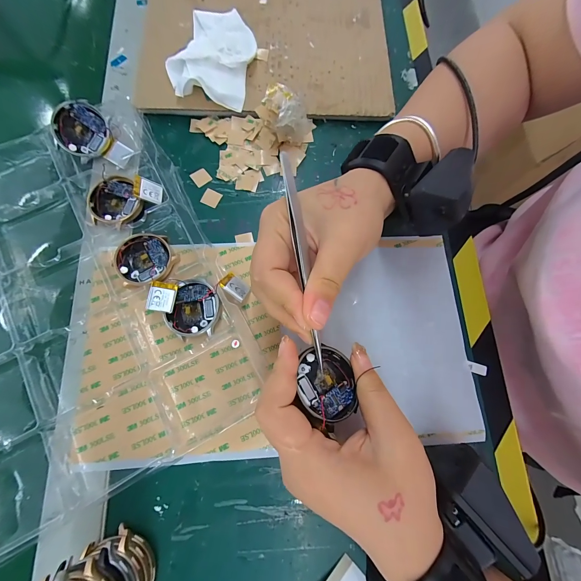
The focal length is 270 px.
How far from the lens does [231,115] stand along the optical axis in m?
0.27

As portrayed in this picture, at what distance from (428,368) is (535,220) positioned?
172 millimetres

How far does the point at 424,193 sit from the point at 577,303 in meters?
0.11

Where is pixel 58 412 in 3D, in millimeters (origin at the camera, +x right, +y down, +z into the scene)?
(-168, 89, 195)

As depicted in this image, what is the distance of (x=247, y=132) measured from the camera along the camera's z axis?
269mm

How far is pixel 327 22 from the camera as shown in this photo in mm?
307

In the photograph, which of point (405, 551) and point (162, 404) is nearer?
point (405, 551)

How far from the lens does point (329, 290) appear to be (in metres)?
0.15

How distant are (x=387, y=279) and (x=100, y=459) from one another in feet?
0.84

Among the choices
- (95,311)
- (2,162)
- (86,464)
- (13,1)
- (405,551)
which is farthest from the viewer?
(13,1)

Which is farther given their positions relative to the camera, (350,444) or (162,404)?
(162,404)

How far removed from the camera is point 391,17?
32.8cm

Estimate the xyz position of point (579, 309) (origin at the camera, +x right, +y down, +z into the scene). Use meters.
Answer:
(0.173, 0.012, 0.164)

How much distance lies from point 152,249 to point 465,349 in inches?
10.66

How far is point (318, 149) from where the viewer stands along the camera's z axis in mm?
273

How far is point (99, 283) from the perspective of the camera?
0.739 ft

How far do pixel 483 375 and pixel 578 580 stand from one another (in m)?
1.15

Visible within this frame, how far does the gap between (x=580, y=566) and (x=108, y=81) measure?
1.52m

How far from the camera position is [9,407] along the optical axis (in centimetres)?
20.0

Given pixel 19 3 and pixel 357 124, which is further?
pixel 19 3

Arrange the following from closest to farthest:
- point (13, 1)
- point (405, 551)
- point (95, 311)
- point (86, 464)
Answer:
1. point (405, 551)
2. point (86, 464)
3. point (95, 311)
4. point (13, 1)

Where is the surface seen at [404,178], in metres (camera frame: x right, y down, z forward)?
(0.080, -0.078, 0.196)

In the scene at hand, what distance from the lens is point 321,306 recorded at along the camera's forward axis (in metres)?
0.15
